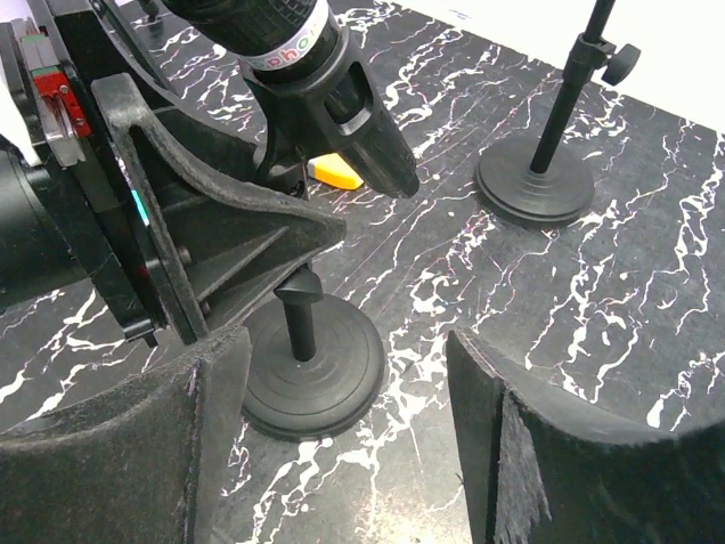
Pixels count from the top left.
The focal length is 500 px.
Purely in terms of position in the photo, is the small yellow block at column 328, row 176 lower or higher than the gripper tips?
higher

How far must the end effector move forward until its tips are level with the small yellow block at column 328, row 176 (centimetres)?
28.3

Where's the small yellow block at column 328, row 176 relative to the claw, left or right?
left

